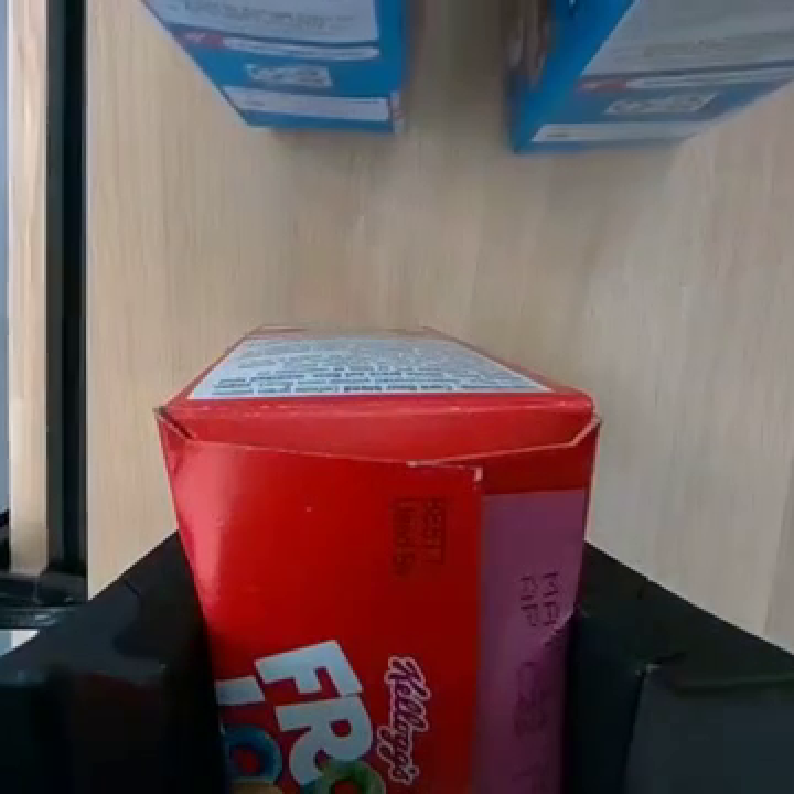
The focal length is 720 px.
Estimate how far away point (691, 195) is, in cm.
17.4
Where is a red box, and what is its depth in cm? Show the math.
Pixel: (380, 550)
Endpoints: (188, 561), (581, 561)
Apparent size = 581 - 188 = 393 px
Actual size ~ 3.7 cm
Distance from the camera = focal length * actual size / apparent size = 720 * 3.7 / 393 = 6.8 cm
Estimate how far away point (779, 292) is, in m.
0.173
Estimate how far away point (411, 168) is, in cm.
19.3
